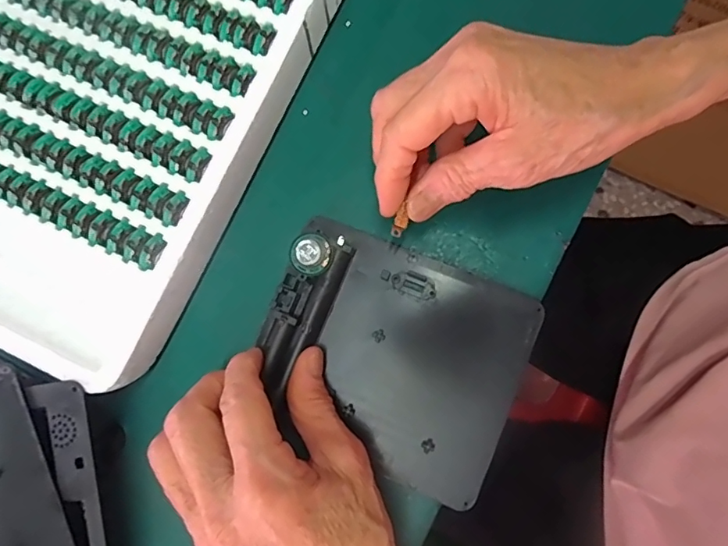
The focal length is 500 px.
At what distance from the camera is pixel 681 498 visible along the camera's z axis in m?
0.32

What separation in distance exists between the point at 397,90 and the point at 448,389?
0.15 m

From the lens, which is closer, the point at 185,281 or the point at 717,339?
the point at 185,281

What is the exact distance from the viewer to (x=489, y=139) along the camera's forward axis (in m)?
0.21

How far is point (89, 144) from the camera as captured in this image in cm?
26.2

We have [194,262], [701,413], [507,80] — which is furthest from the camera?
[701,413]

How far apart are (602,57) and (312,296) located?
0.540 ft

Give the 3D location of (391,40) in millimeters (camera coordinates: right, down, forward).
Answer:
(16, -136, 293)

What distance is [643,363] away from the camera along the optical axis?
1.237 feet

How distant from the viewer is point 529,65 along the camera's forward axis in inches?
7.46

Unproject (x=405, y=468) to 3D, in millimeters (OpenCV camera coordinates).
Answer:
(20, 97, 249)

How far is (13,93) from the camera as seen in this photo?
0.27m

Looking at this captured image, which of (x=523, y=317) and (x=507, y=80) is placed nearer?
(x=507, y=80)

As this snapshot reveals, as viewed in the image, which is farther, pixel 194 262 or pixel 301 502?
pixel 194 262

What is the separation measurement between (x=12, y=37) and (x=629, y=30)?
0.34 m

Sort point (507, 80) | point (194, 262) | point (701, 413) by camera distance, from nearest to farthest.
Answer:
point (507, 80), point (194, 262), point (701, 413)

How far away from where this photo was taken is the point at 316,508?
7.79 inches

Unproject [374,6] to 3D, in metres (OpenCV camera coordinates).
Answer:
(0.006, -0.156, 0.292)

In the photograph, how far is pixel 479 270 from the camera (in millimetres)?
259

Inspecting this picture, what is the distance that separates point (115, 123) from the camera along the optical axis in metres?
0.26

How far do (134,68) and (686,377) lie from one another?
38.8 centimetres

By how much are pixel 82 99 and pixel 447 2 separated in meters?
0.21

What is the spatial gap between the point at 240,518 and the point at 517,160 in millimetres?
177
